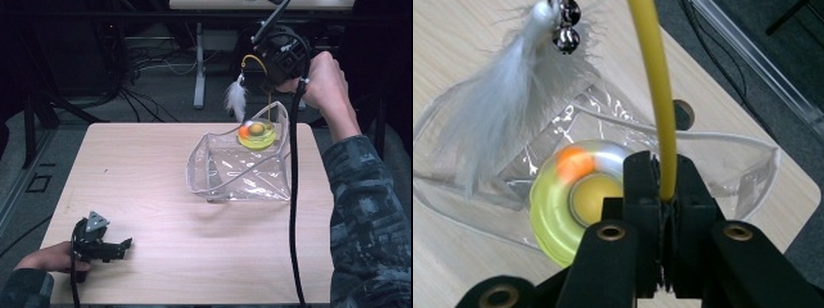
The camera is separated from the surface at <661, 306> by 43.9 centimetres.
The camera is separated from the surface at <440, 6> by 46.1 centimetres.
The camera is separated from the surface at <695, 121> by 49.9 centimetres.
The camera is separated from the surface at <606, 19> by 49.6 centimetres.
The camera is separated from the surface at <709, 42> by 124.9 centimetres.
